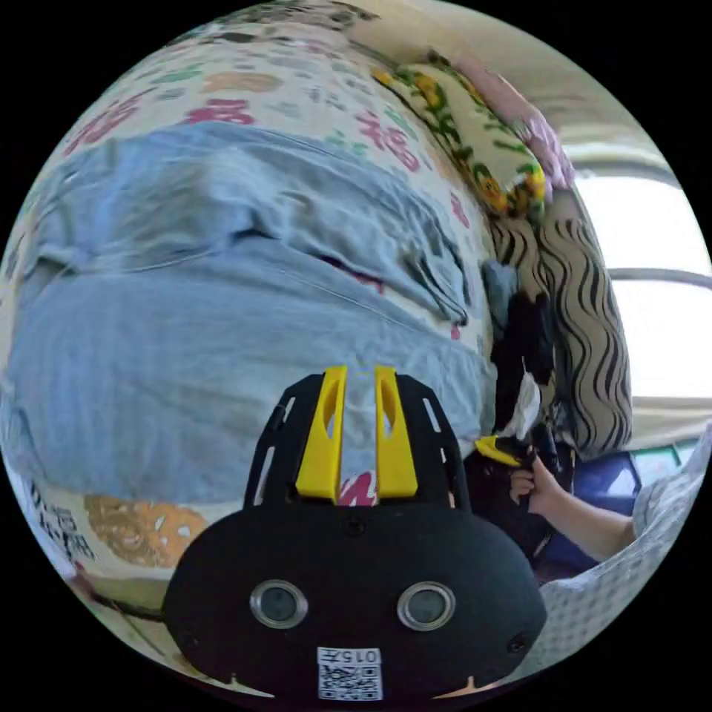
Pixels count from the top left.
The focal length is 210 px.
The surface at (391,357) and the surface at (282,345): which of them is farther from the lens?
The surface at (391,357).

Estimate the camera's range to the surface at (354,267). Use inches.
11.8 inches.

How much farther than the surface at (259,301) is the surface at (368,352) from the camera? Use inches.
3.8 inches.

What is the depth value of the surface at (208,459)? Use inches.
7.4 inches.

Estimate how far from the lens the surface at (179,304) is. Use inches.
6.6 inches.

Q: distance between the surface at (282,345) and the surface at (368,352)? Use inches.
5.2 inches.

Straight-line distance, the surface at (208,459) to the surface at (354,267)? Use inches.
12.9 inches.

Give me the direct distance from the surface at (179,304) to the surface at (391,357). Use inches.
12.3 inches.

